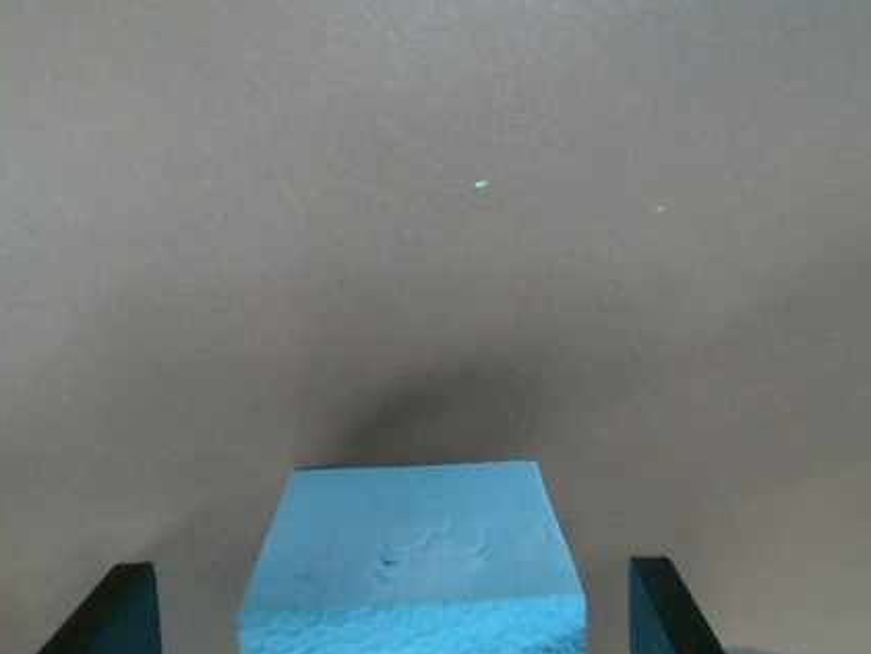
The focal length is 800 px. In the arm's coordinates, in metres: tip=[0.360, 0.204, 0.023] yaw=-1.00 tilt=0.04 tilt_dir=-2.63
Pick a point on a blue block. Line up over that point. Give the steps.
Blue block: pixel (412, 611)
Where the gripper would land: (394, 574)
Error right in the picture: about 0.005 m
Error up in the picture: about 0.009 m, after correcting for the viewing angle (in raw pixels, the point is below the landing spot)
Picture right, in the arm's axes = (cos(yaw), sin(yaw)) = (cos(-1.00), sin(-1.00)) = (0.540, -0.841)
Picture up, in the arm's axes = (-sin(yaw), cos(yaw)) = (0.841, 0.540)
Move = error right * picture right + error up * picture up = 0.005 * (0.540, -0.841) + 0.009 * (0.841, 0.540) = (0.010, 0.001) m
Goal = tip + move = (0.360, 0.204) + (0.010, 0.001) = (0.370, 0.205) m
Distance to move = sqrt(0.010^2 + 0.001^2) = 0.010 m
Lined up before the move (within 0.02 m)? 0.010 < 0.02, so yes
